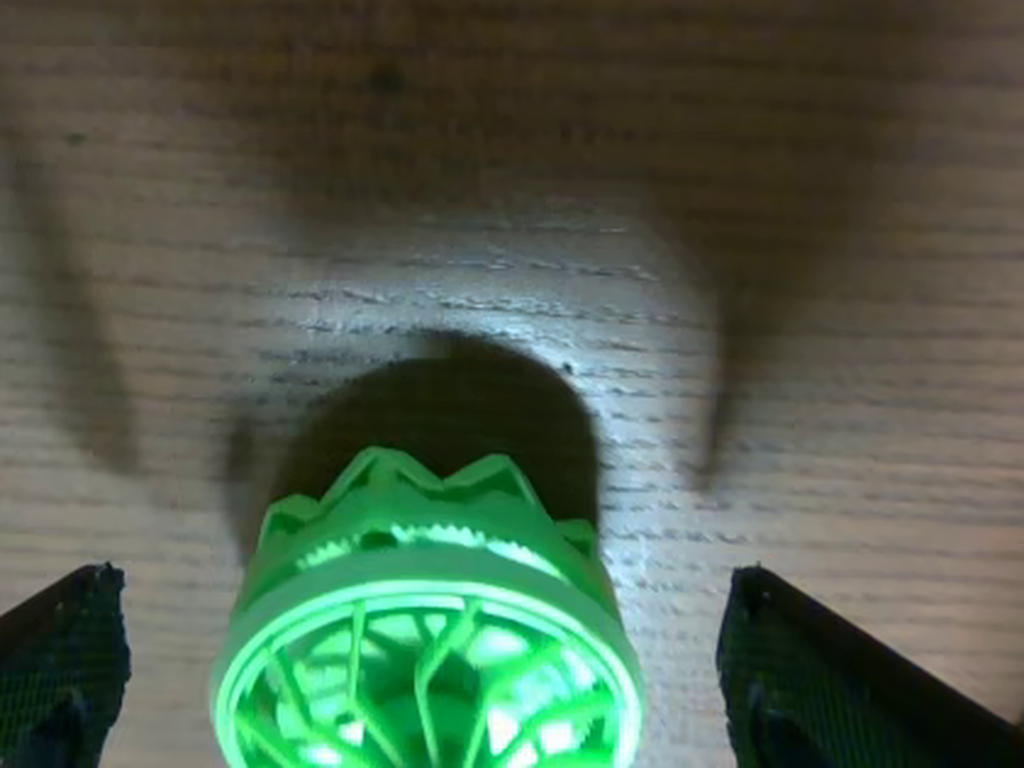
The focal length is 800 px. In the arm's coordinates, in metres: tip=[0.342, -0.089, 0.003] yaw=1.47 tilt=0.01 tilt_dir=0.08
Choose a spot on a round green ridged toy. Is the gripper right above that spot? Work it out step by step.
Round green ridged toy: at (430, 649)
Going straight down, the gripper lands at: (402, 611)
Error right in the picture ≈ 0.004 m
Error up in the picture ≈ 0.003 m
Picture right, in the arm's axes = (cos(yaw), sin(yaw)) = (cos(1.47), sin(1.47)) = (0.101, 0.995)
Picture up, in the arm's axes = (-sin(yaw), cos(yaw)) = (-0.995, 0.101)
Move = error right · picture right + error up · picture up = 0.004 · (0.101, 0.995) + 0.003 · (-0.995, 0.101) = (-0.003, 0.004) m
Target = tip + move = (0.342, -0.089) + (-0.003, 0.004) = (0.339, -0.085) m
Distance to move = √((-0.003)² + 0.004²) = 0.005 m
Lined up (within 0.02 m)? 0.005 < 0.02, so yes
